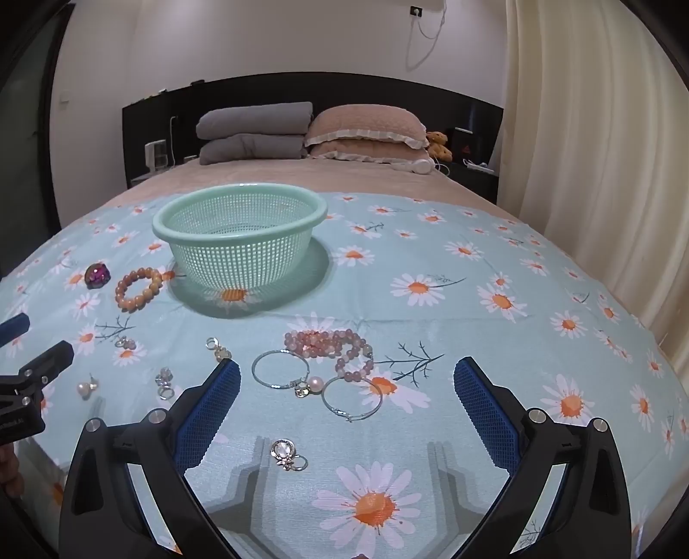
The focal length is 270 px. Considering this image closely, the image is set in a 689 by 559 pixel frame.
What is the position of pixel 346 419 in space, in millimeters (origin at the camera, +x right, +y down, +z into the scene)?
(2, 89, 161)

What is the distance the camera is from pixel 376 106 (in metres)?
1.26

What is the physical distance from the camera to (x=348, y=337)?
228 millimetres

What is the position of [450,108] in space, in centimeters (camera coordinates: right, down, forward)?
(74.8, -125.7, 144.6)

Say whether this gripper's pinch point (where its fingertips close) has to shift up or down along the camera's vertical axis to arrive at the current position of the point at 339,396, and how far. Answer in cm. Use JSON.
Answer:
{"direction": "down", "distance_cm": 4.2}

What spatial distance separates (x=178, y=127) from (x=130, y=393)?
81.25 inches

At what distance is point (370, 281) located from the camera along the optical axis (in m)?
0.30

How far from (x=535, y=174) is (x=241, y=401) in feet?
5.24

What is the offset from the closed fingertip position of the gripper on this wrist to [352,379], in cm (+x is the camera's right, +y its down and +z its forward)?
(0.6, 3.4, 6.3)

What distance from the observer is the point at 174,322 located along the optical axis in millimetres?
218

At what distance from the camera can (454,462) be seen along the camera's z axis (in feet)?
0.43

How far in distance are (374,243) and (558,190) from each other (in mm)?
1188

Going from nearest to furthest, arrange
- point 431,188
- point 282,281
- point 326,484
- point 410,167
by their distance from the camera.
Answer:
point 326,484 < point 282,281 < point 431,188 < point 410,167

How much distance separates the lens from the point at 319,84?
1356 millimetres

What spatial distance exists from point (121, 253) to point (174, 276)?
6.62 inches

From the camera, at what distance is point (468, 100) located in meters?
1.41

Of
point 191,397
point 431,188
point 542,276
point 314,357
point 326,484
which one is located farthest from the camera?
point 431,188

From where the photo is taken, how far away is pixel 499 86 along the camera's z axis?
52.07 inches

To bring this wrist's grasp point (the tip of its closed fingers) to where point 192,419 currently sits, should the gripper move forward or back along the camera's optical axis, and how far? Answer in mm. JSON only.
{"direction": "back", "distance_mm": 64}

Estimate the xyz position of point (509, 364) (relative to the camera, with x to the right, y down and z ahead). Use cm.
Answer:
(15.1, 7.1, 19.9)

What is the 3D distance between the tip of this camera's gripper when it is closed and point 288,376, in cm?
8.0

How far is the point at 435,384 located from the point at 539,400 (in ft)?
0.32

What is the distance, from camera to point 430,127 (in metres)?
1.53

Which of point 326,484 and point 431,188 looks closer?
point 326,484

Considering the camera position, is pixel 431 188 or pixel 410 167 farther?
pixel 410 167

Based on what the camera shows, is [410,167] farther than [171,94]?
No

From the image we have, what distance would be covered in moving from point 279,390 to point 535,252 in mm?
541
